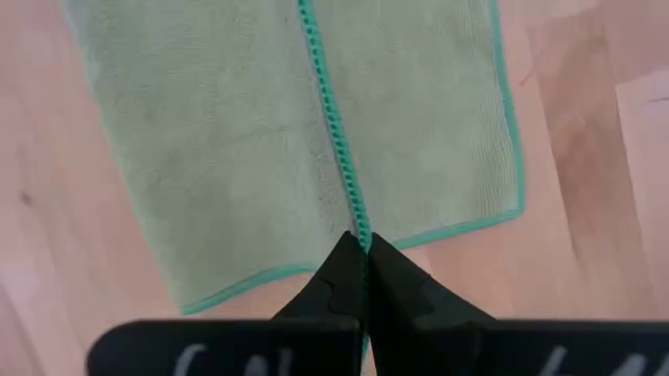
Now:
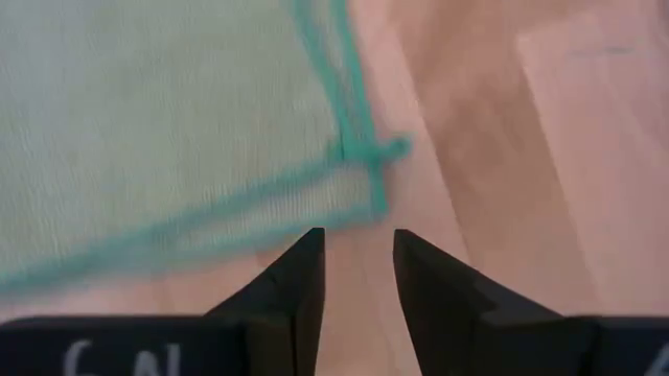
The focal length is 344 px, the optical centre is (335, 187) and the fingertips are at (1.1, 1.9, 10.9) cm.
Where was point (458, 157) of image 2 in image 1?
[571, 174]
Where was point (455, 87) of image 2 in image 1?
[572, 119]
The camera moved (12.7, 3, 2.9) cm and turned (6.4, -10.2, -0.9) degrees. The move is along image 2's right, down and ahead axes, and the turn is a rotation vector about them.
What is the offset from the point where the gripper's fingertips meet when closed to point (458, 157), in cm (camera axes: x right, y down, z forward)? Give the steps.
In image 1: (571, 174)
Lens distortion: small
Corrected for the turn = (571, 174) rotated by (-6.4, 10.2, 0.9) degrees = (676, 218)
Shift in x = 676 − 458 = 218 px
Pixels from centre = 676 − 335 = 341 px
Depth = (focal length × move right − pixels from centre × move ahead) ÷ shift = (344 × 12.7 − 341 × 2.9) ÷ 218 = (4368.8 − 988.9) ÷ 218 = 3379.9 ÷ 218 = 15.5 cm
Right of the camera = (x − centre x) × depth ÷ focal length = (458 − 335) × 15.5 ÷ 344 = 5.5 cm
Down from the camera = (y − centre y) × depth ÷ focal length = (157 − 187) × 15.5 ÷ 344 = -1.4 cm
From the fingertips = (right, down, depth) − fingertips = (5.5, -1.4, 15.5) − (1.1, 1.9, 10.9) = (4.4, -3.3, 4.6) cm
Would closing now pinch that exact spot? no
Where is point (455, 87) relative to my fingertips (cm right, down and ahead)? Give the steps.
In image 1: (572, 119)
Lens distortion: small
Corrected for the turn = (572, 119) rotated by (-6.4, 10.2, 0.9) degrees = (672, 156)
Shift in x = 672 − 455 = 217 px
Pixels from centre = 672 − 335 = 337 px
Depth = (focal length × move right − pixels from centre × move ahead) ÷ shift = (344 × 12.7 − 337 × 2.9) ÷ 217 = (4368.8 − 977.3) ÷ 217 = 3391.5 ÷ 217 = 15.6 cm
Right of the camera = (x − centre x) × depth ÷ focal length = (455 − 335) × 15.6 ÷ 344 = 5.4 cm
Down from the camera = (y − centre y) × depth ÷ focal length = (87 − 187) × 15.6 ÷ 344 = -4.5 cm
From the fingertips = (right, down, depth) − fingertips = (5.4, -4.5, 15.6) − (1.1, 1.9, 10.9) = (4.3, -6.4, 4.7) cm
Would closing now pinch that exact spot? no
